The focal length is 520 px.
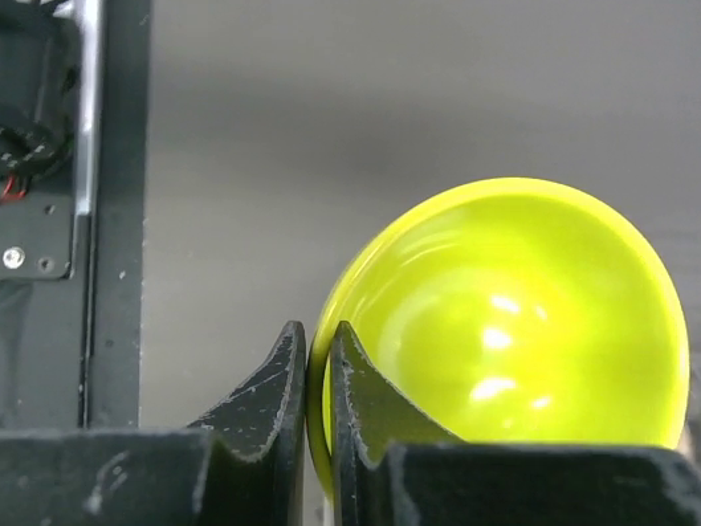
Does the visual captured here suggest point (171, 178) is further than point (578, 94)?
No

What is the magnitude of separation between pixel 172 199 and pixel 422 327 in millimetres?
282

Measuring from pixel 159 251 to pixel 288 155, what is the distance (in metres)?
0.127

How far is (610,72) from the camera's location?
0.515 m

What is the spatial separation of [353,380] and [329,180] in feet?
1.131

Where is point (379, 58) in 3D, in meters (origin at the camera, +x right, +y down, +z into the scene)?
(0.025, -0.179, 0.455)

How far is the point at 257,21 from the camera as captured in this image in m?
0.431

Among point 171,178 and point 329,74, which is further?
point 329,74

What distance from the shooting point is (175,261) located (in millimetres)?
394

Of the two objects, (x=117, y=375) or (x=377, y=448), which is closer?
(x=377, y=448)

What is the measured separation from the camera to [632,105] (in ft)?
1.696

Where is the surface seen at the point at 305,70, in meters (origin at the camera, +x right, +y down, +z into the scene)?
(-0.038, -0.162, 0.436)

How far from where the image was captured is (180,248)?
39.6 centimetres

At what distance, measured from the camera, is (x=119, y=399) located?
1.256 ft

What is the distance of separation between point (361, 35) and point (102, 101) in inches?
8.76

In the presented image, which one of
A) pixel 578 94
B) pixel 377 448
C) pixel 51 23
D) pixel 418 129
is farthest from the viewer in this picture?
pixel 578 94

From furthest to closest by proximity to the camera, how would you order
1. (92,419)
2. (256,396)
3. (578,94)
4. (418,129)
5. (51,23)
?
(578,94) > (418,129) > (92,419) > (51,23) > (256,396)

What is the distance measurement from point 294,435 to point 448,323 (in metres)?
0.115

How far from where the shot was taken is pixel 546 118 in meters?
0.490

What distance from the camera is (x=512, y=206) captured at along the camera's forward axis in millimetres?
150

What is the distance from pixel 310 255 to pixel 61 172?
0.195 metres

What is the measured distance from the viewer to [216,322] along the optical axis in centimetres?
39.7

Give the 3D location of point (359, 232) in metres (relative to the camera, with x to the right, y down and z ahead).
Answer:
(0.008, -0.025, 0.433)
